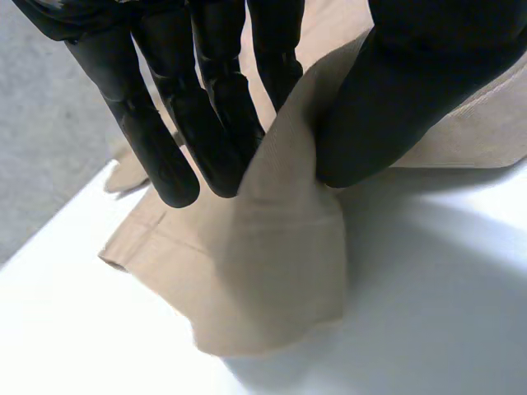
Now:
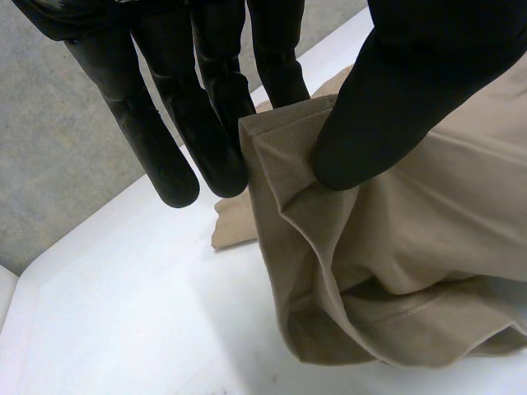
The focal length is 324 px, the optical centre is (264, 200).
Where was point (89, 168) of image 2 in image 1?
[30, 169]
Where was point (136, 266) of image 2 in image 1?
[59, 289]
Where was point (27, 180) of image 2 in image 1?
out of view
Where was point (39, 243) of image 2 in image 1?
out of view
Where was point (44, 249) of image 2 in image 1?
out of view
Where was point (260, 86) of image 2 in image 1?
hidden
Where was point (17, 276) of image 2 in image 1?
out of view
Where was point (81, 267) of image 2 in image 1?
[11, 295]
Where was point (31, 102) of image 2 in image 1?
out of view
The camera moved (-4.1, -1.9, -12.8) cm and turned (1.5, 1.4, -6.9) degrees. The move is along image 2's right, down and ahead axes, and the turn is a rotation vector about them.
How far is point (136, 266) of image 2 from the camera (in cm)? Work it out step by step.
Same point in image 1: (59, 289)
Lens distortion: small
With the camera's turn undone = (59, 289) rotated by (-1.5, -1.4, 6.9) degrees = (36, 273)
Parallax in x = 36 − 136 = -100 px
Pixels from centre = 36 − 264 = -228 px
Depth = (focal length × move right − pixels from centre × move ahead) / parallax = (324 × (-4.1) − (-228) × (-12.8)) / (-100) = (-1328.4 − 2918.4) / (-100) = -4246.8 / (-100) = 42.5 cm
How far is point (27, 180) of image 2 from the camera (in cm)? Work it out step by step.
Same point in image 1: out of view, so can't triangulate
Estimated depth ≈ 61.9 cm
